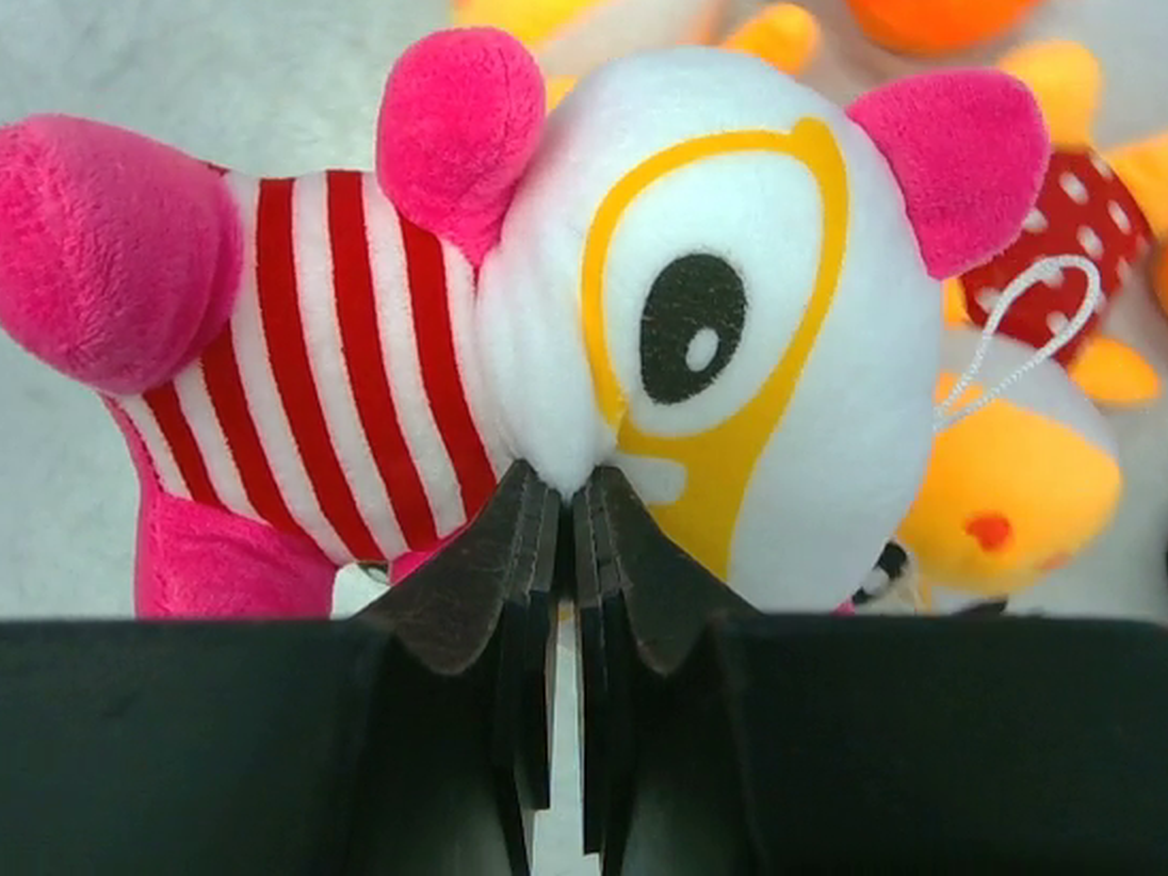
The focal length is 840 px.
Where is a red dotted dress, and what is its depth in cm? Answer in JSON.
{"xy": [1088, 214], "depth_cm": 28.3}
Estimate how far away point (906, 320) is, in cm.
14.2
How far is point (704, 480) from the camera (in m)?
0.142
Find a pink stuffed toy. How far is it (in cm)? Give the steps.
Location: (325, 354)
Opposite edges: (2, 327), (937, 315)
Span in the image = sqrt((937 - 2)^2 + (327 - 315)^2) = 935 px
True span: about 14.5 cm
Depth = focal length * true span / span in the image = 840 * 14.5 / 935 = 13.0 cm
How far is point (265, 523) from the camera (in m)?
0.150
